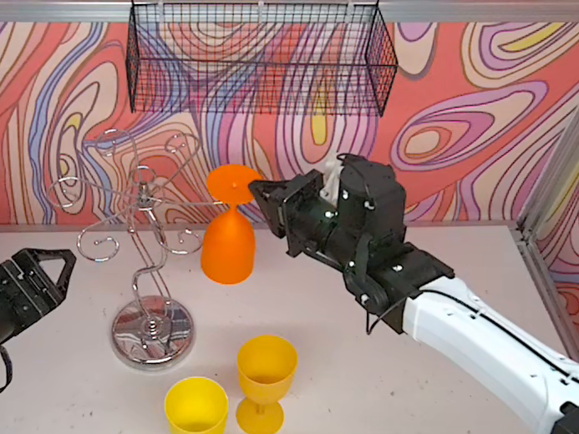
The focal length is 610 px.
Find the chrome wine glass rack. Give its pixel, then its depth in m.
(150, 332), 1.050 m
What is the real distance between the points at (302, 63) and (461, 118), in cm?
31.9
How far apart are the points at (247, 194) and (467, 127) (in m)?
0.558
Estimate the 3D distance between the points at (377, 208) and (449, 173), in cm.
66.4
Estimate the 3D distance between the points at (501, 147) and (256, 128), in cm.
46.7
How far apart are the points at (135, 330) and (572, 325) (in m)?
0.811
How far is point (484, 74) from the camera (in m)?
1.051
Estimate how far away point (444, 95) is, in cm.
107.1
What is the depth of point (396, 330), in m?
0.641
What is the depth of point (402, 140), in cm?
114.4
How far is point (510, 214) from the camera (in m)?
1.283
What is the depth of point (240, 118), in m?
1.107
